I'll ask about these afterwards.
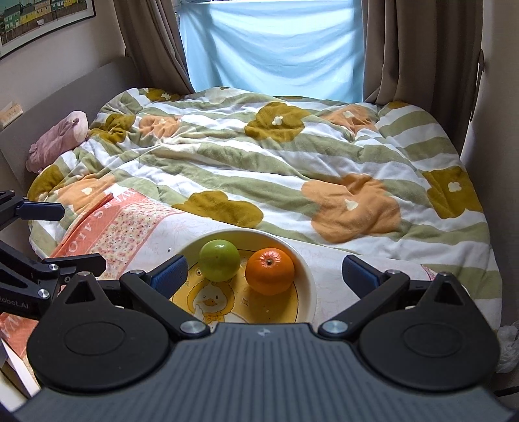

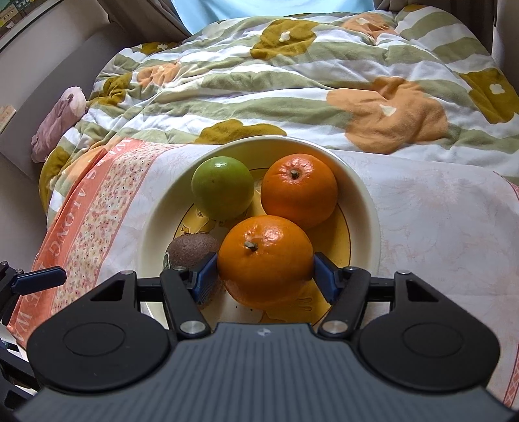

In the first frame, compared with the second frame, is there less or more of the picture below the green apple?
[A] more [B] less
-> B
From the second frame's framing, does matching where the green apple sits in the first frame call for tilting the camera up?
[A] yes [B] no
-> A
